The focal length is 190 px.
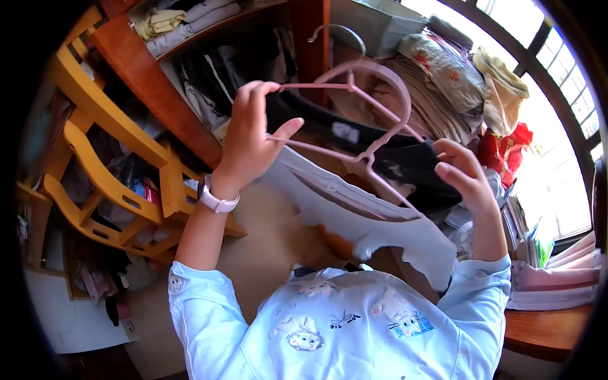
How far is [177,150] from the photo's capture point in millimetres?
822

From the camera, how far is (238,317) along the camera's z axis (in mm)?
259

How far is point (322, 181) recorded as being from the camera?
0.891 ft

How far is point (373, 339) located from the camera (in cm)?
18.8

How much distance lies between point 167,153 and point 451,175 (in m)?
0.993

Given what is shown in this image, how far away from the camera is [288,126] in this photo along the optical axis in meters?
0.222

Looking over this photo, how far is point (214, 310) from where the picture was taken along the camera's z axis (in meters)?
0.215

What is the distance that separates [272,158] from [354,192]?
4.59 inches

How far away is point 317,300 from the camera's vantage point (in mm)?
290

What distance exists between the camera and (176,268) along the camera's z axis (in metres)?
0.226

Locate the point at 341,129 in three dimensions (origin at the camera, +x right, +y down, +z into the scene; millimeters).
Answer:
(43, -113, 281)

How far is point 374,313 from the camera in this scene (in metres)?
0.233

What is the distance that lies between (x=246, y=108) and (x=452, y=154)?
0.251 metres

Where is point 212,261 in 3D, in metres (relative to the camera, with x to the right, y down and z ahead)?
(-0.160, 0.094, 0.268)

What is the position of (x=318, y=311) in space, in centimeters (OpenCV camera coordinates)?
(0.7, 16.7, 26.5)
